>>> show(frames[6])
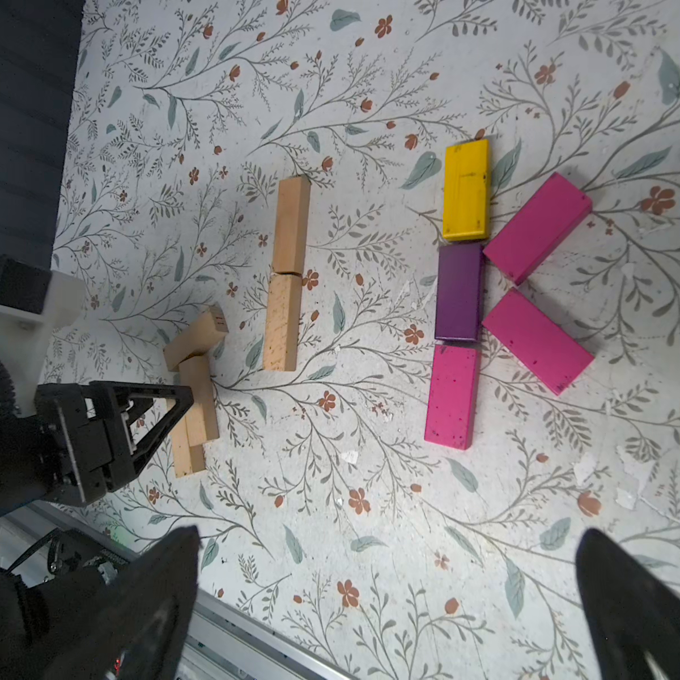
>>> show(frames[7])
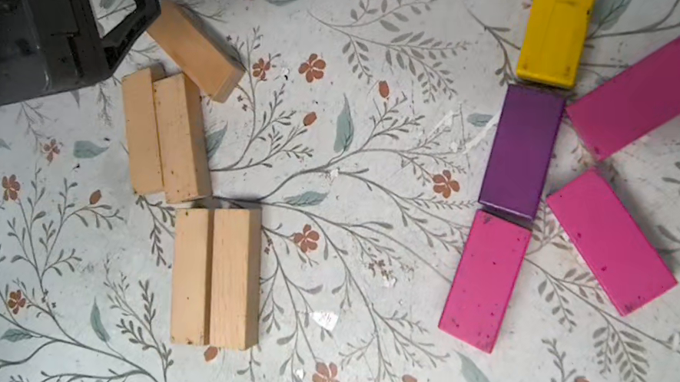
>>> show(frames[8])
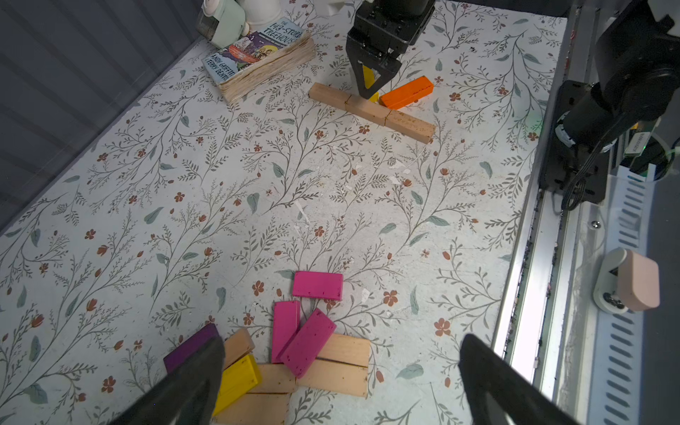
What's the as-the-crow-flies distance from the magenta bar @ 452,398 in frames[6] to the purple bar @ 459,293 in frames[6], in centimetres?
6.4 centimetres

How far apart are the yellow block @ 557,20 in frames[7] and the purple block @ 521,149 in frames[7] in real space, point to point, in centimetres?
6.3 centimetres

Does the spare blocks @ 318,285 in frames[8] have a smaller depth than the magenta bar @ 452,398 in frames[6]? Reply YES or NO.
NO

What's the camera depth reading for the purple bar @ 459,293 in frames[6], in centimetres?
25.0 centimetres

